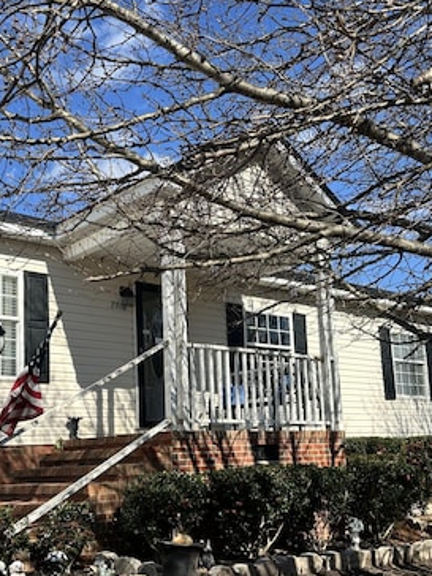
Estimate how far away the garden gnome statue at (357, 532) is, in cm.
705.1
